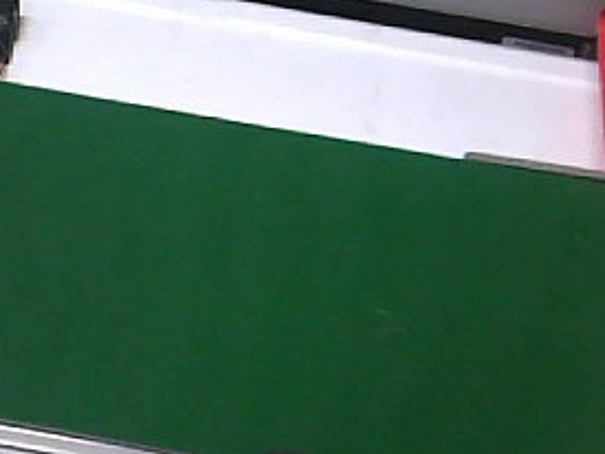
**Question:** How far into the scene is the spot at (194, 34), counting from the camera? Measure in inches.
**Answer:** ~22.1 in.

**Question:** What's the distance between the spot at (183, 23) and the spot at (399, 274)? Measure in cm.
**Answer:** ~24.8 cm.

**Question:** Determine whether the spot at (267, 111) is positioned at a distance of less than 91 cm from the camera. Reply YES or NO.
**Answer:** YES.

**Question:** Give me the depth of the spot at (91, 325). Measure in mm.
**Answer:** ~346 mm.

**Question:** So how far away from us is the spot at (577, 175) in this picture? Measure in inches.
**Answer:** ~16.4 in.

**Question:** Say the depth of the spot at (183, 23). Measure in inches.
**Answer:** ~22.4 in.

